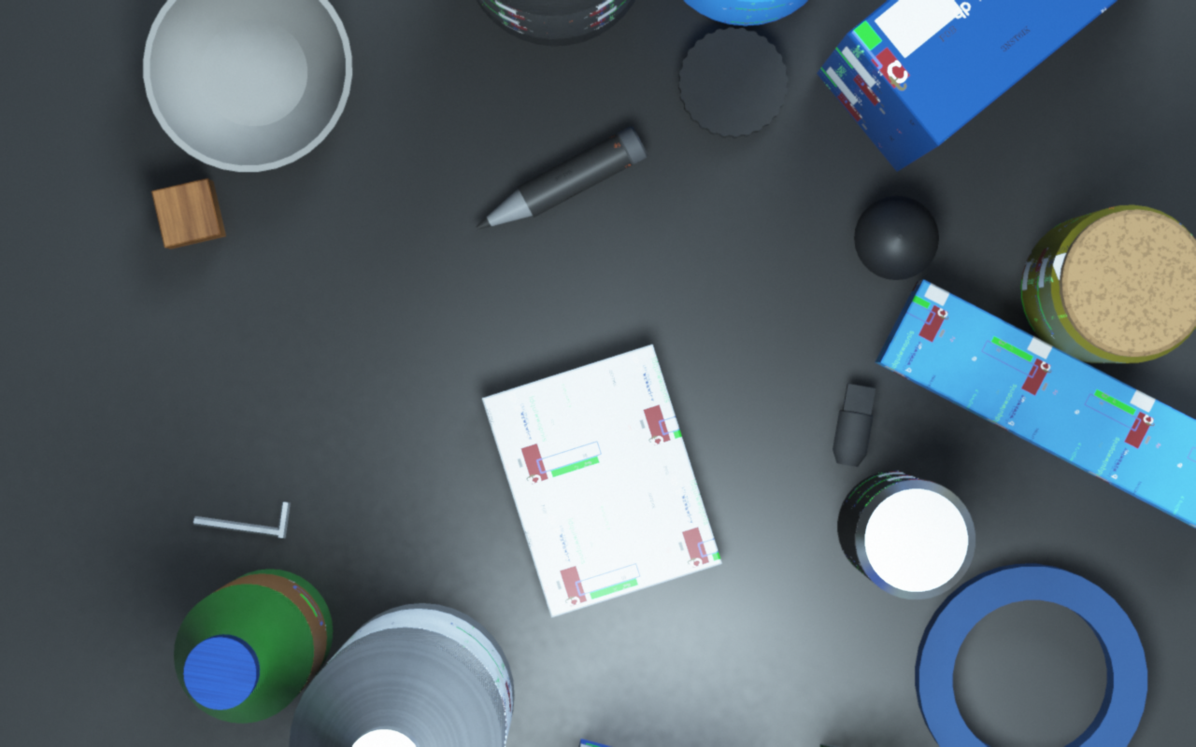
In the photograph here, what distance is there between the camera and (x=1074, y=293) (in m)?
1.609

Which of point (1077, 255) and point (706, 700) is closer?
point (1077, 255)

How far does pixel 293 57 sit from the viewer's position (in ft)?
5.728

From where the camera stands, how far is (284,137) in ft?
5.702

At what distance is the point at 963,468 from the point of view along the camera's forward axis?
68.92 inches

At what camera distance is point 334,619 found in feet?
5.745

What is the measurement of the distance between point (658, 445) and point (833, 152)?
0.164m

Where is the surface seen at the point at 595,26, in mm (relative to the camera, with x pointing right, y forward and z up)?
(-1, 1694, 160)

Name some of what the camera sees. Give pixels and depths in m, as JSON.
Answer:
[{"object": "ball", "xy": [896, 237], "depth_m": 1.710}]

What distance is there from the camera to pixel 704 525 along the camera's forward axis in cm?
172.8

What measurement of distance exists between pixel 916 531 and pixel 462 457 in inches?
9.70

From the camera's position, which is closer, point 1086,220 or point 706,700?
point 1086,220

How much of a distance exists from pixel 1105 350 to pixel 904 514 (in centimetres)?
11.4

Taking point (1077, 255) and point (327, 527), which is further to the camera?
point (327, 527)

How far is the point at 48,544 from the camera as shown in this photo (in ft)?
5.745

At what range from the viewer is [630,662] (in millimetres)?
1751

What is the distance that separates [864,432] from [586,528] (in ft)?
0.458

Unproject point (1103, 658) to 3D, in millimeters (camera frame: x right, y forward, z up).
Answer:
(241, 1751, -136)
